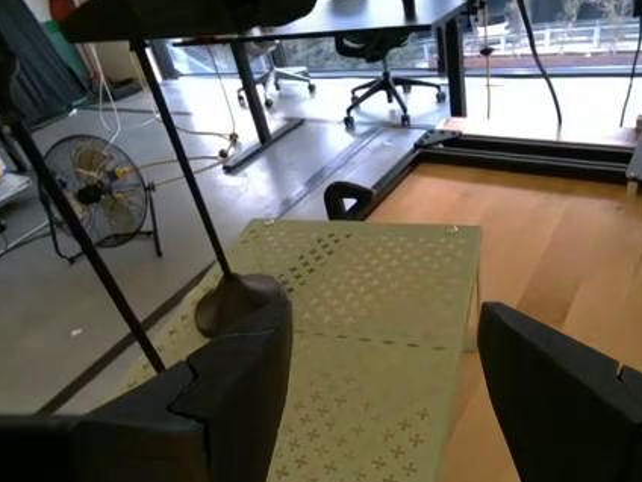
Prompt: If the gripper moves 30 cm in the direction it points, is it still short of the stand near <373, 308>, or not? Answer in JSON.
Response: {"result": false}

